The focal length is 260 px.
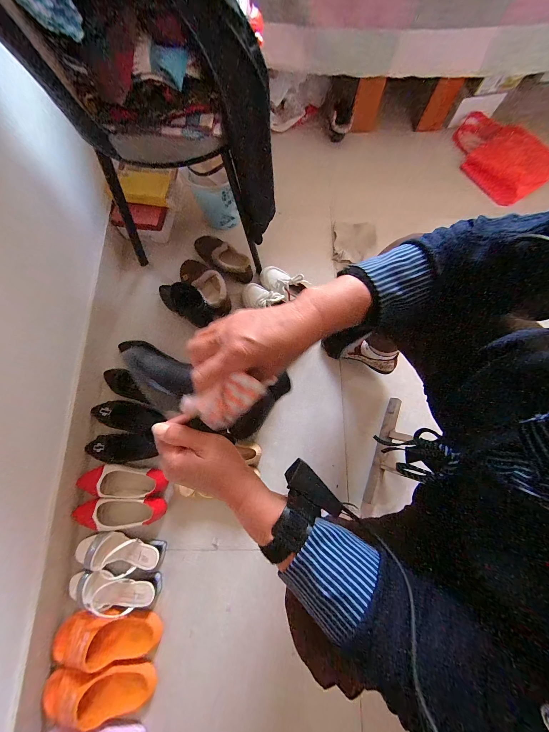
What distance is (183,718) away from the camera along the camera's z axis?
0.645 m

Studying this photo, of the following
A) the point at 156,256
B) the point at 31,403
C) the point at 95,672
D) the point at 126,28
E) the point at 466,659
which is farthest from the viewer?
the point at 156,256

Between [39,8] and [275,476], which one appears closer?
[39,8]

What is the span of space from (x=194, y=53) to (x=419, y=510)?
772mm

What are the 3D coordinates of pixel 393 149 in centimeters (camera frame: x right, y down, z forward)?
(47.9, -86.9, 103.4)

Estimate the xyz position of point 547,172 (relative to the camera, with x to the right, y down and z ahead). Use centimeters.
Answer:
(110.5, -78.4, 104.2)

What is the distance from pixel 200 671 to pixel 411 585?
774 millimetres

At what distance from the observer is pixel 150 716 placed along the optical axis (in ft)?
2.056

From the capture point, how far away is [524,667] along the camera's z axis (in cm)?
19.8

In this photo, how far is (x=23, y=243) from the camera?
73.5cm

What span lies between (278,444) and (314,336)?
0.581m

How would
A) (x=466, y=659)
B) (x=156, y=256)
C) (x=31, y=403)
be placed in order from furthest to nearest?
1. (x=156, y=256)
2. (x=31, y=403)
3. (x=466, y=659)

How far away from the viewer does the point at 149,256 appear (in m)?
0.969

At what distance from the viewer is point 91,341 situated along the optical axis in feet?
2.954

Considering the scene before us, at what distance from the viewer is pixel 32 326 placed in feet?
2.590

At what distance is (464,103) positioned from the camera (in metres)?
0.957

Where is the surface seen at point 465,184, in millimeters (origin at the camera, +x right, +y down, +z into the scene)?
(826, -786, 1110)

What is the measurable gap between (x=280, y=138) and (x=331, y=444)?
3.898 feet

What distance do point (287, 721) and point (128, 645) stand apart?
23.18 inches

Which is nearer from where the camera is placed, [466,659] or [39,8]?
[466,659]

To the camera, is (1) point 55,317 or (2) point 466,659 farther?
(1) point 55,317

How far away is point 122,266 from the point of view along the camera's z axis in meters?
0.916

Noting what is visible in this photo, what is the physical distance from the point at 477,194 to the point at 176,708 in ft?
6.745
